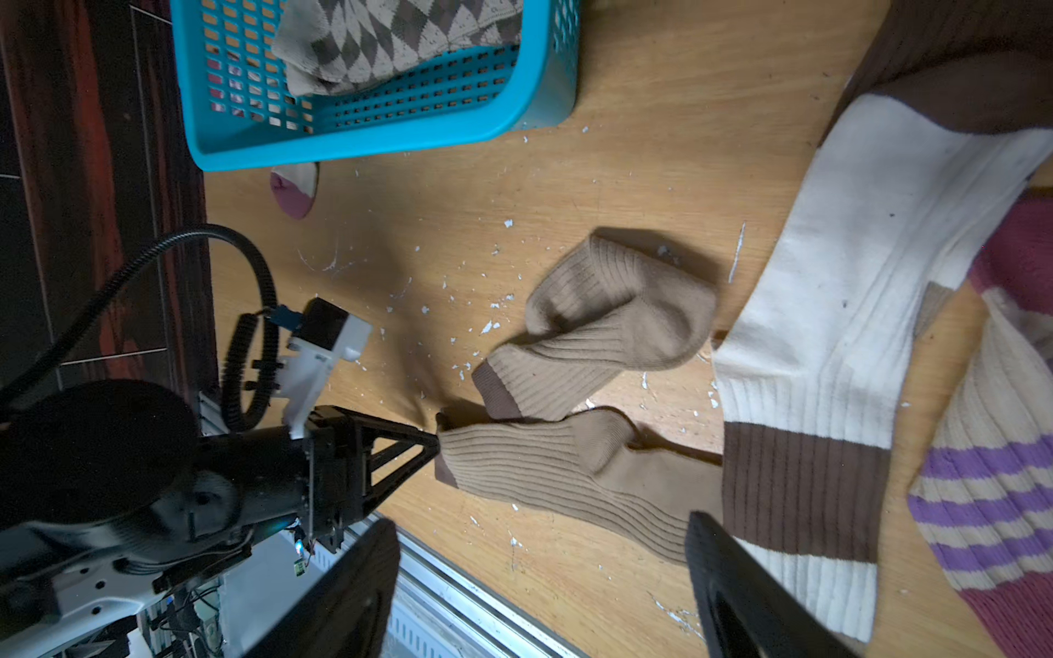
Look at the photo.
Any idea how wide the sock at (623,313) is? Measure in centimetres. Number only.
8.4
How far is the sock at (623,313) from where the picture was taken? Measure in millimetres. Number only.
231
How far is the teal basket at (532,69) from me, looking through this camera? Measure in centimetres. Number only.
15.3
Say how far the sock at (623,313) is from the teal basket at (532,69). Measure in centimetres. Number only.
13.4
